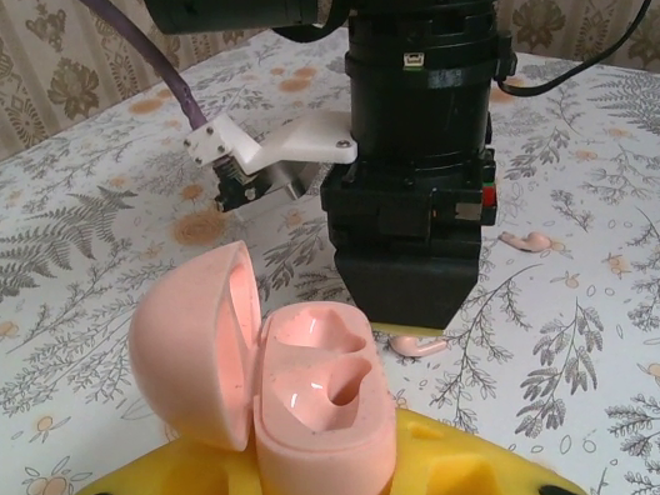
3D dist the point at [543, 64] to the charging case @ [313, 419] (mm): 646
the charging case @ [313, 419] depth (from camera) (mm): 73
the point at [465, 229] camera distance (mm): 199
the point at [114, 209] distance from lens (mm): 423
the point at [543, 64] depth value (mm): 606
the point at [59, 441] distance to camera (mm): 259
the point at [571, 149]/the point at [534, 316] closer to camera: point at [534, 316]
